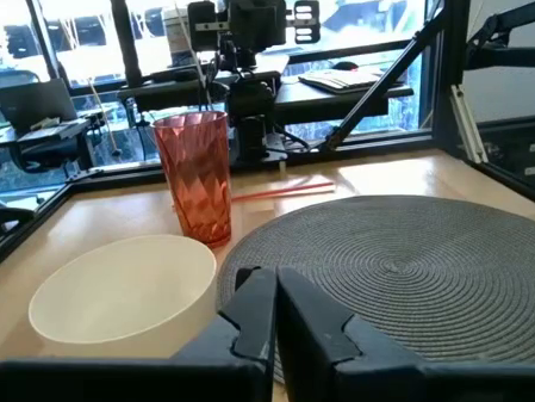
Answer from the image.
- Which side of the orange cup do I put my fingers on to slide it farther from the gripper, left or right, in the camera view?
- right
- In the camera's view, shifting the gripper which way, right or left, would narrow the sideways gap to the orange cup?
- left
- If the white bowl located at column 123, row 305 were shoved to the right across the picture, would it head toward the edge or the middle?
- the middle
